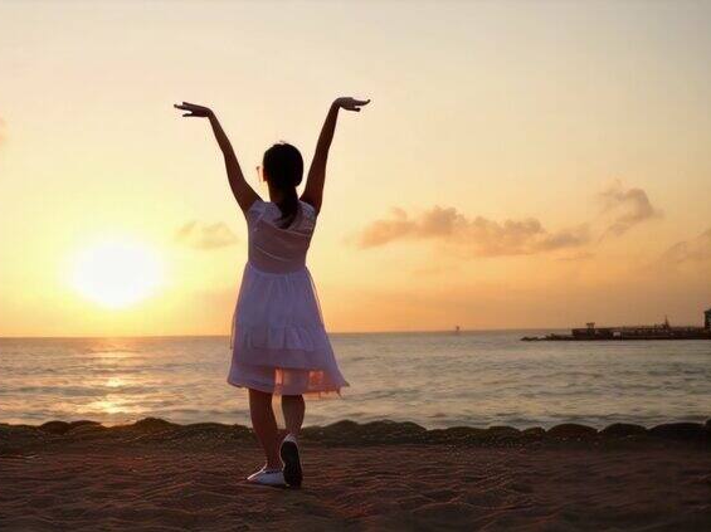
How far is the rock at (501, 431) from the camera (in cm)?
792.2
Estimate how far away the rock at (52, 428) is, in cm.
881.2
